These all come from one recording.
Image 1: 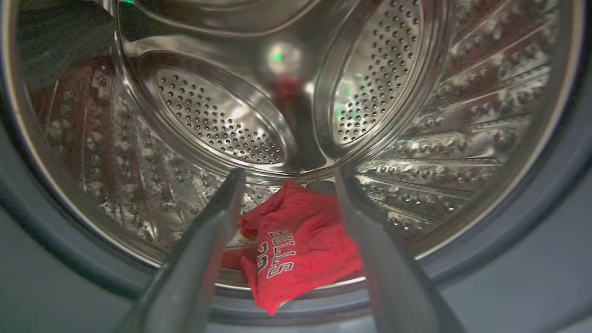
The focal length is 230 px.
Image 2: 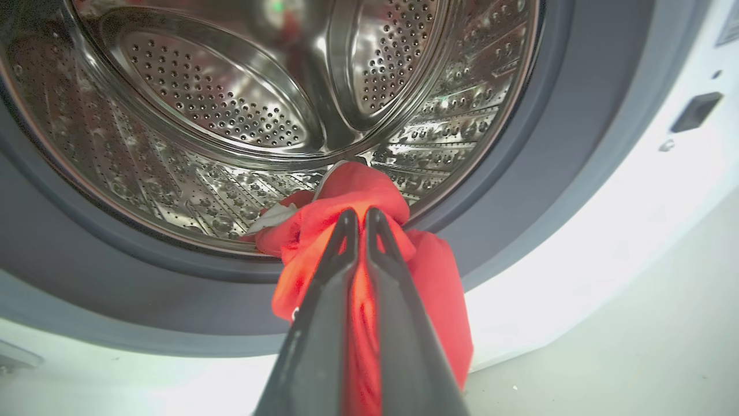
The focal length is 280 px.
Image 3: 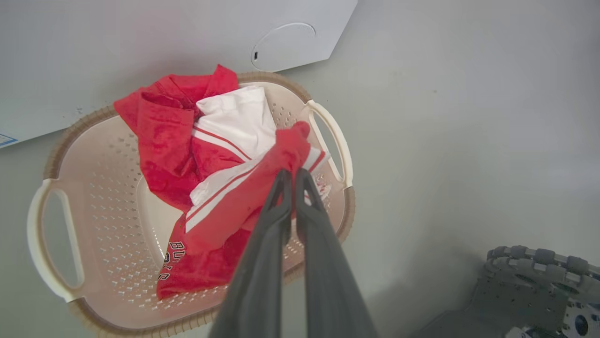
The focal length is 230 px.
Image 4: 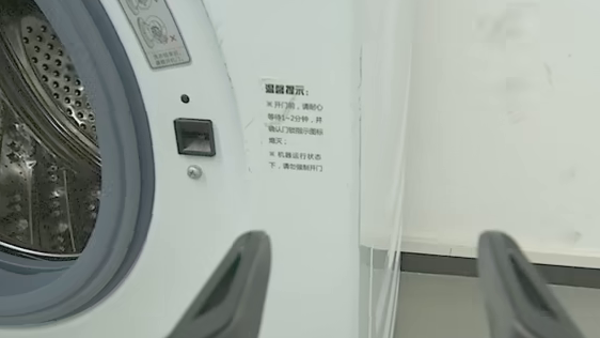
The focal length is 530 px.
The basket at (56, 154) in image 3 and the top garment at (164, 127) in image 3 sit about 10.3 cm from each other.
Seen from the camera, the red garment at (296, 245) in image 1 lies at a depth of 24.8 cm.
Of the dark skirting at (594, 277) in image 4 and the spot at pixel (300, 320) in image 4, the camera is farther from the dark skirting at (594, 277) in image 4.
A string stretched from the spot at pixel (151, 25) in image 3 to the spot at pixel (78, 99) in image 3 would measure 16.3 cm.
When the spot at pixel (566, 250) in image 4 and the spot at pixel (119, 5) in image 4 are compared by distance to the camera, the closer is the spot at pixel (119, 5) in image 4.
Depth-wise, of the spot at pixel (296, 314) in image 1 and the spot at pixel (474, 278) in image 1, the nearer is the spot at pixel (474, 278) in image 1.
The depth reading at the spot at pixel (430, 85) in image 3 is 51.9 cm.
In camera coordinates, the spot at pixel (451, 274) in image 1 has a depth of 18.9 cm.
